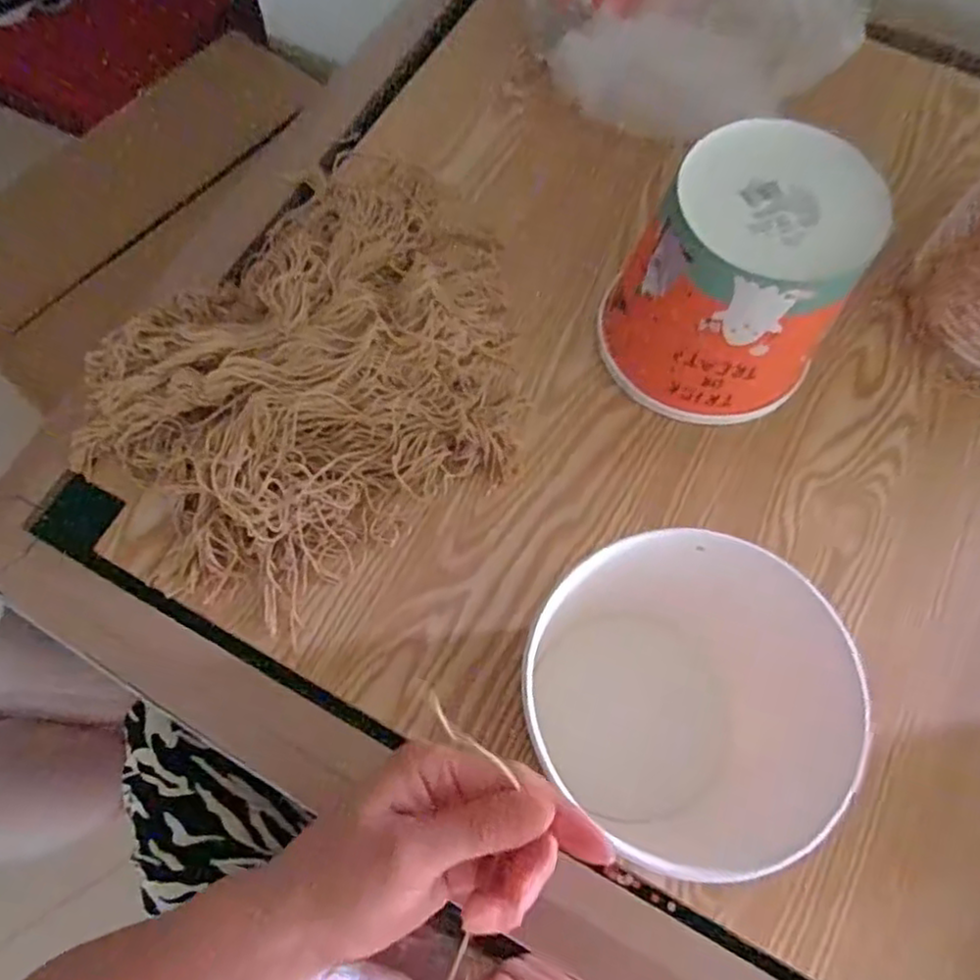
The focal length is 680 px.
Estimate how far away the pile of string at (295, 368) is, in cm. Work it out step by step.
Edge pixels: (86, 478), (457, 204)
Physical span: about 33.9 cm
Apparent span = sqrt((457 - 86)^2 + (478 - 204)^2) = 461 px
Distance = focal length * physical span / apparent span = 680 * 33.9 / 461 = 50.0 cm
